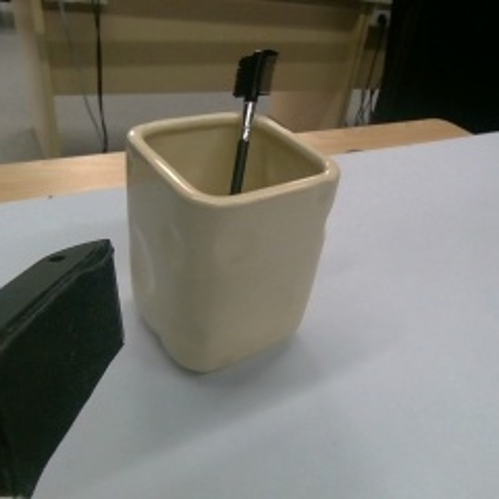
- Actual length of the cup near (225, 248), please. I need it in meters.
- I'd guess 0.132 m.
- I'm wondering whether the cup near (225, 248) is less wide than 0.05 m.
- no
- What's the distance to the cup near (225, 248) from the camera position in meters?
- Depth: 0.182 m.
